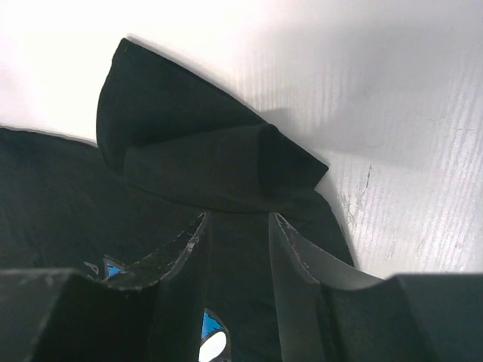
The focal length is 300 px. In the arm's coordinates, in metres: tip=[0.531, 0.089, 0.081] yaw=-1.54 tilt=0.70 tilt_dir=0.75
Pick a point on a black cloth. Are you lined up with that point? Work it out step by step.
Black cloth: at (185, 152)
Where the gripper would land if it went straight down: (279, 186)
Offset right in the picture ≈ -0.077 m
Offset up in the picture ≈ 0.013 m
Picture right, in the arm's axes = (cos(yaw), sin(yaw)) = (cos(-1.54), sin(-1.54)) = (0.031, -1.000)
Picture up, in the arm's axes = (-sin(yaw), cos(yaw)) = (1.000, 0.031)
Move = offset right × picture right + offset up × picture up = -0.077 × (0.031, -1.000) + 0.013 × (1.000, 0.031) = (0.011, 0.077) m
New position = tip + move = (0.531, 0.089) + (0.011, 0.077) = (0.542, 0.166) m
Length of the move = √(0.011² + 0.077²) = 0.078 m
Lined up (within 0.02 m)? 0.078 ≥ 0.02, so no
